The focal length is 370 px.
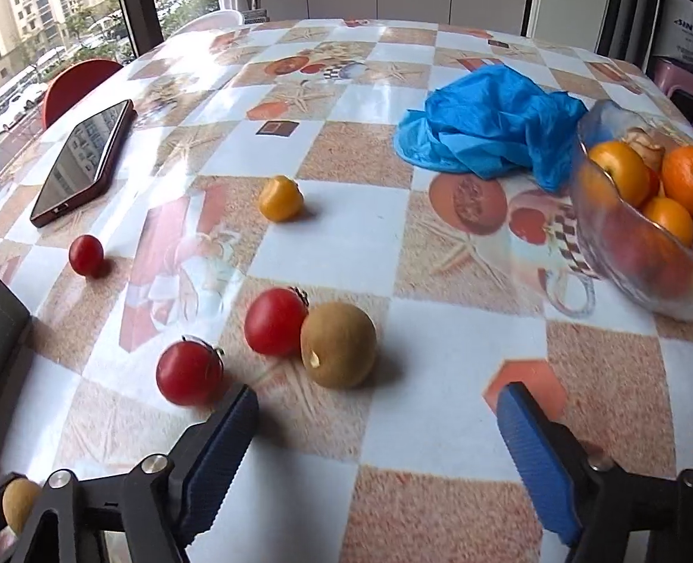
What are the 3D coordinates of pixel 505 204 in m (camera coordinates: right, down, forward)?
(0.082, -0.041, 0.175)

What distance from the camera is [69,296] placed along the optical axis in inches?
6.33

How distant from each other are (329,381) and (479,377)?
0.054m

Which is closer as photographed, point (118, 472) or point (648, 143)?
point (118, 472)

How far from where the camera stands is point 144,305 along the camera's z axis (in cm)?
15.2

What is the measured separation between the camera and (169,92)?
0.310 m

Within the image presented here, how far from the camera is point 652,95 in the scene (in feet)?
0.900

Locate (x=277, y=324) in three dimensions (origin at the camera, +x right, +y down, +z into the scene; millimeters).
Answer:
(-23, 14, 122)

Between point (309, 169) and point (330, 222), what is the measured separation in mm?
46

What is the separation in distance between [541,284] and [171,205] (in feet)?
0.655

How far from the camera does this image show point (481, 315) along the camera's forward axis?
0.138 m

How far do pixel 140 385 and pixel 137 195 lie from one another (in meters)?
0.133

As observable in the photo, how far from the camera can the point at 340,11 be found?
1195 mm

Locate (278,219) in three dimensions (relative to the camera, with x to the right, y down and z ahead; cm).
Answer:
(-3.3, -3.0, 17.2)

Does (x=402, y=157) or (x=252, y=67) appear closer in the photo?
(x=402, y=157)

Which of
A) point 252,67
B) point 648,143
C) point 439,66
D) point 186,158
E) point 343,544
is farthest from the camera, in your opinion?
point 252,67

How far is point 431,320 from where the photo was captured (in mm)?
138

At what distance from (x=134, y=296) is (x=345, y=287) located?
0.336ft

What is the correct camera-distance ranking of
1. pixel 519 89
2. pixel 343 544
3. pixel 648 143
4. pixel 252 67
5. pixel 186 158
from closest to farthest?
pixel 343 544 → pixel 648 143 → pixel 519 89 → pixel 186 158 → pixel 252 67

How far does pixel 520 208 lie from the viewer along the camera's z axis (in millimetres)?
173

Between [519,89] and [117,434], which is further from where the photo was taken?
[519,89]

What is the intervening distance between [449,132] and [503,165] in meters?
0.036

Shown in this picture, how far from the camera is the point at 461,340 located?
0.433 feet
